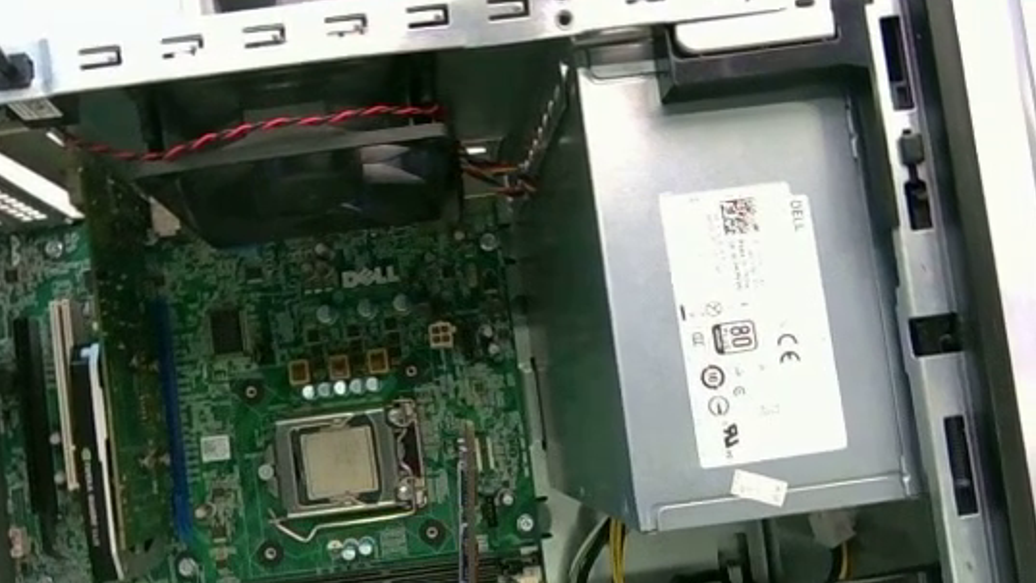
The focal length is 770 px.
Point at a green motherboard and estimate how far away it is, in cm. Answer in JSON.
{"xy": [284, 394], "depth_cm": 35.4}
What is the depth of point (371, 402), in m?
0.353
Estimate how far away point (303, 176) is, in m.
0.246
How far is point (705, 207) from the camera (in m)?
0.217
